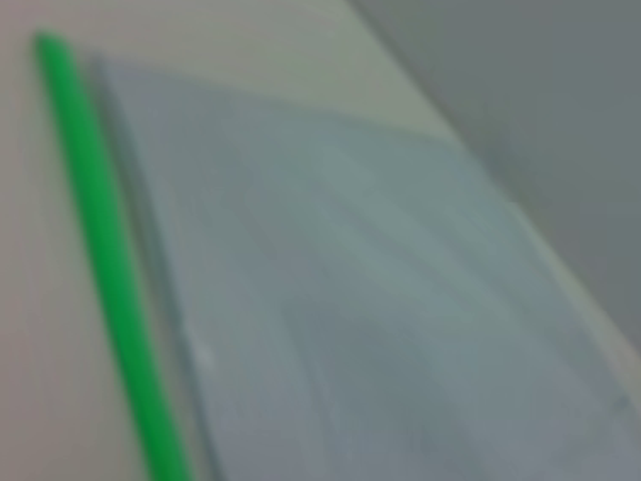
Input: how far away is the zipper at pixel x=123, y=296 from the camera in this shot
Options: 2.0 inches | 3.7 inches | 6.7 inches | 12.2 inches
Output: 12.2 inches
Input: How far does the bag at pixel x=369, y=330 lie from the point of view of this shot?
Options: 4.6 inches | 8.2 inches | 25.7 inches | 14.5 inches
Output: 14.5 inches
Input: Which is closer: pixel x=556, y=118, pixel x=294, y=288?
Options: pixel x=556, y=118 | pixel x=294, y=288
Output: pixel x=294, y=288
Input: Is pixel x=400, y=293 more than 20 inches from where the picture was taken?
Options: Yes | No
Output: No
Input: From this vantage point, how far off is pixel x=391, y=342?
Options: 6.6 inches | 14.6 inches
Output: 14.6 inches
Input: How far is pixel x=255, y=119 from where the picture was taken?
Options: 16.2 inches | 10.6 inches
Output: 16.2 inches
